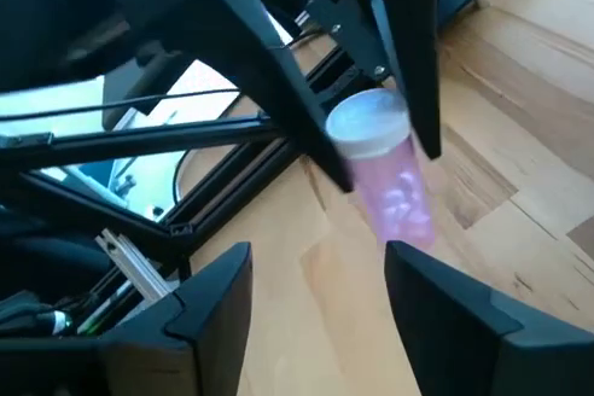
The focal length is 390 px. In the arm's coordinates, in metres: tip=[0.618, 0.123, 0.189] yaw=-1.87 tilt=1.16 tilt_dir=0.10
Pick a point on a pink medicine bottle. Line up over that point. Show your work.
Pink medicine bottle: at (399, 196)
Going straight down, the gripper lands at: (522, 369)
Offset right in the picture ≈ 0.014 m (as if seen from straight overhead; perspective puts the point's pixel left of the landing spot)
Offset up in the picture ≈ 0.028 m
Picture right, in the arm's axes = (cos(yaw), sin(yaw)) = (cos(-1.87), sin(-1.87)) = (-0.295, -0.956)
Picture up, in the arm's axes = (-sin(yaw), cos(yaw)) = (0.956, -0.295)
Move = offset right × picture right + offset up × picture up = 0.014 × (-0.295, -0.956) + 0.028 × (0.956, -0.295) = (0.023, -0.022) m
Goal = tip + move = (0.618, 0.123) + (0.023, -0.022) = (0.641, 0.101) m
Distance to move = √(0.023² + (-0.022)²) = 0.032 m
Lined up before moving (within 0.02 m)? 0.032 ≥ 0.02, so no
